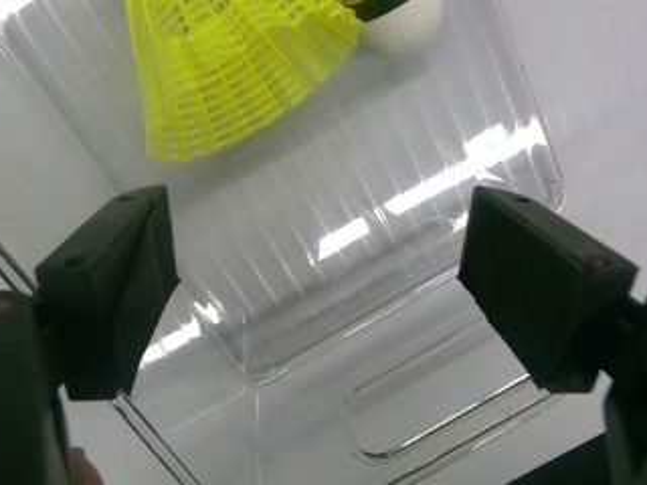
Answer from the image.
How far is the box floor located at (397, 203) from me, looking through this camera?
approx. 17.3 cm

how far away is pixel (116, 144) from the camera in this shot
approx. 14.7 cm

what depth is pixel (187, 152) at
approx. 13.4 cm

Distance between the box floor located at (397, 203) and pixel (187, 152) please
approx. 8.2 cm

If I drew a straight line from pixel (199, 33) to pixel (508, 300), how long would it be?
approx. 11.6 cm

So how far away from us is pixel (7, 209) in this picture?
approx. 14.6 cm

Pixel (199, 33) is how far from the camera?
approx. 13.4 cm

